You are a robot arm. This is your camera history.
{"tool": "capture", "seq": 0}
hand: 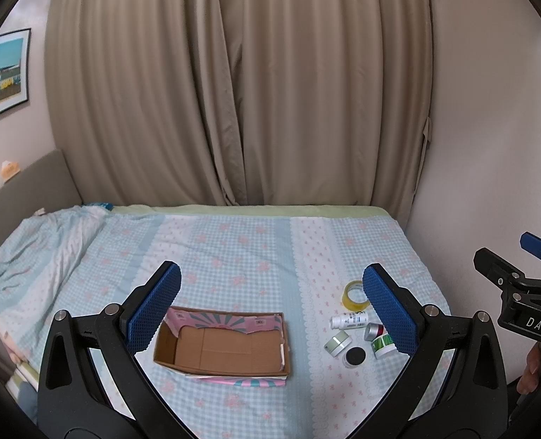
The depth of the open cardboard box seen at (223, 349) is 0.49 m.
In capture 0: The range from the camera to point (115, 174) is 0.95 m.
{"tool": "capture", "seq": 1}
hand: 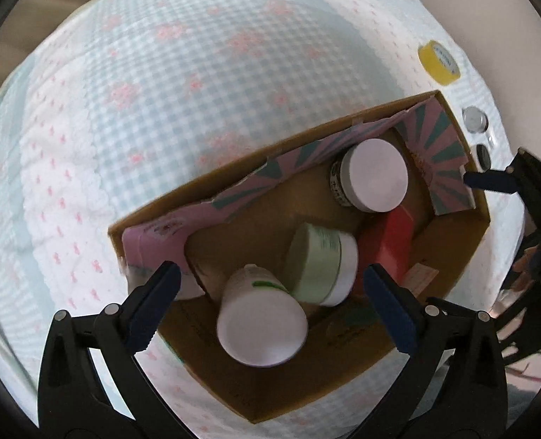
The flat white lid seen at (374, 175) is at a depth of 0.16 m.
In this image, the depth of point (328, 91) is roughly 0.19 m.
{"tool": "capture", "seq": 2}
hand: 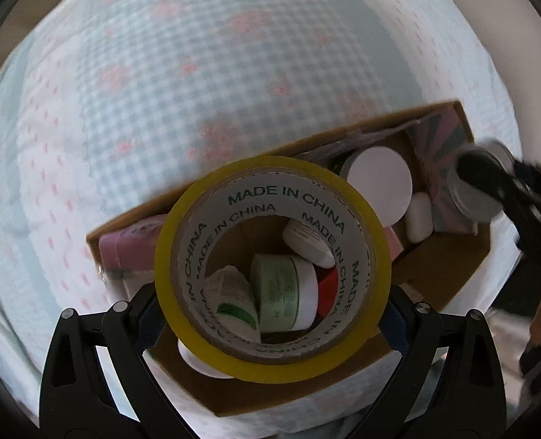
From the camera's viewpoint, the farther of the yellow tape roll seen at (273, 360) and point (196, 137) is point (196, 137).
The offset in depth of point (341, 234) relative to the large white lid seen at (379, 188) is -0.05 m.
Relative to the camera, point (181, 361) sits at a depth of 0.13 m.
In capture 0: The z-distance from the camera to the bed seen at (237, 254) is 0.78 m.
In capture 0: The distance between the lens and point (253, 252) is 0.78 m.
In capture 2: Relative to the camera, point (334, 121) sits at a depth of 0.17 m.
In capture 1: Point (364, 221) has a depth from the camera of 0.20 m.
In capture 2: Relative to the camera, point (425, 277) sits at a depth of 0.16 m.
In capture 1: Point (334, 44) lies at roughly 0.20 m from the camera.
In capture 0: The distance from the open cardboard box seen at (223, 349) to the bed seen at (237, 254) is 0.36 m.
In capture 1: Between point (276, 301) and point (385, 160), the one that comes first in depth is point (276, 301).
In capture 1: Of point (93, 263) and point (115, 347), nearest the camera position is point (115, 347).
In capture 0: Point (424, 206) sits 0.84 m from the camera.
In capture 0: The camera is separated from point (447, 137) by 0.62 m.
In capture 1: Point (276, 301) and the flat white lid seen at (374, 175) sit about 0.13 m from each other.
